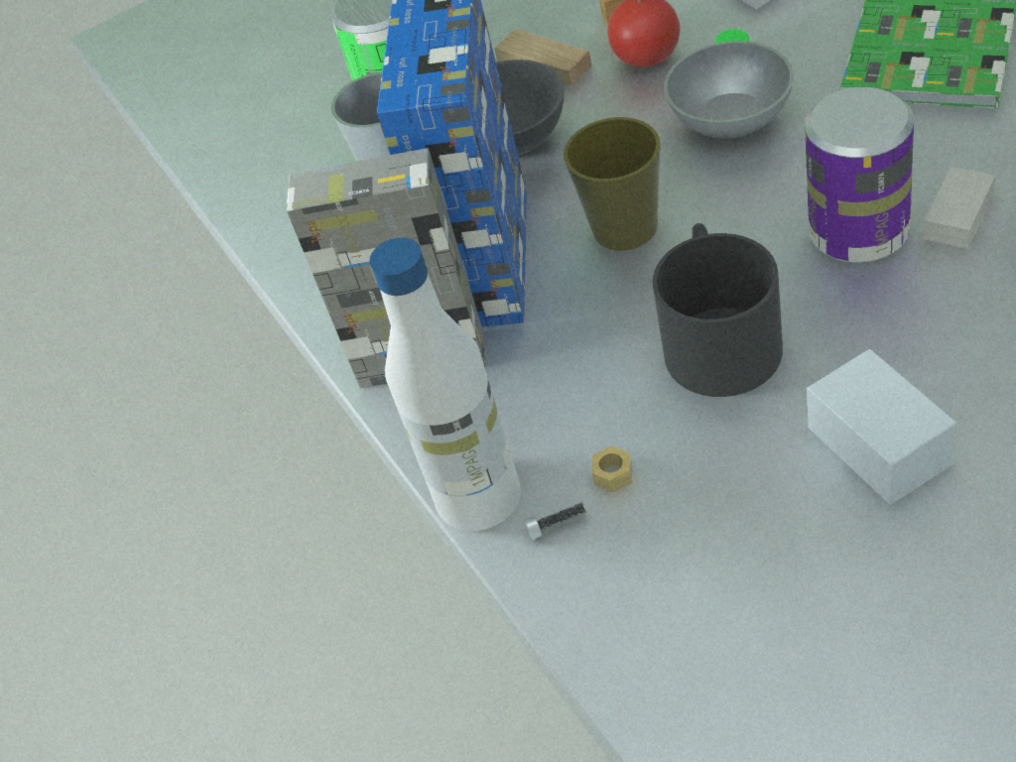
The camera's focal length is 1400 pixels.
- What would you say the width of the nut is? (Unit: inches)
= 1.0
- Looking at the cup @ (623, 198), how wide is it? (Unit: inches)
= 2.5
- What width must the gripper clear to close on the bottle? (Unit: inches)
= 2.3
